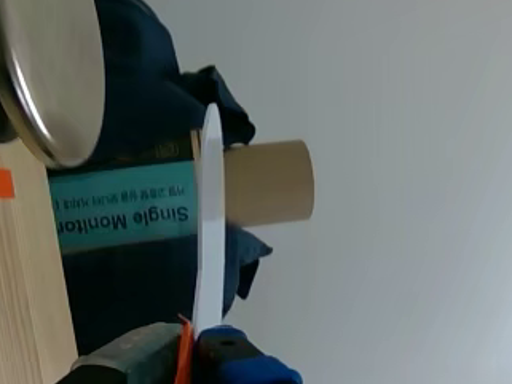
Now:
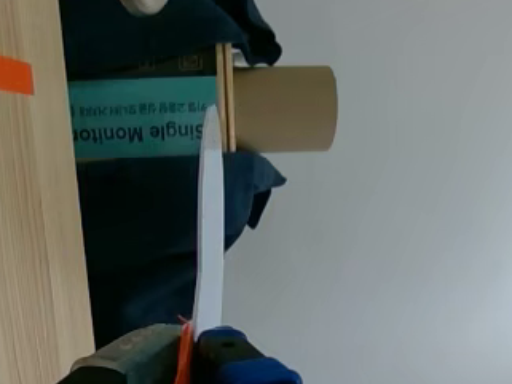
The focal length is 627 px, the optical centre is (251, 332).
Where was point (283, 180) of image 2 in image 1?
[269, 250]
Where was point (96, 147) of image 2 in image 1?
[81, 237]
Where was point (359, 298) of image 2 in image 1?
[362, 352]
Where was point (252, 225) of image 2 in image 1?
[242, 295]
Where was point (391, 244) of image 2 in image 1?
[388, 297]
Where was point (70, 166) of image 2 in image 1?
[56, 257]
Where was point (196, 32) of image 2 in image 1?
[171, 121]
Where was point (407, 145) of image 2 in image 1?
[392, 201]
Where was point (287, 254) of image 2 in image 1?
[286, 315]
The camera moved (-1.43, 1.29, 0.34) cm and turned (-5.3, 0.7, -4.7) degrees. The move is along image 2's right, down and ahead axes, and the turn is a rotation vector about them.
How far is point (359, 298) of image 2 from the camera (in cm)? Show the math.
In image 1: (362, 352)
Lens distortion: small
Corrected for the turn = (362, 352) rotated by (5.3, -0.7, 4.7) degrees = (355, 303)
Disparity in y = 303 - 298 = 5 px, too small to triangulate
Estimated depth ≈ 174.5 cm
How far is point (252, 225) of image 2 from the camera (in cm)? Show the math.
In image 1: (242, 295)
Lens distortion: small
Corrected for the turn = (242, 295) rotated by (5.3, -0.7, 4.7) degrees = (240, 235)
Disparity in x = 240 - 252 = -12 px
Pixels from centre = 240 - 251 = -11 px
Depth = (focal length × move right - pixels from centre × move ahead) / disparity = (627 × (-1.43) - (-11) × 0.34) / (-12) = (-896.61 - (-3.74)) / (-12) = -892.87 / (-12) = 74.4 cm
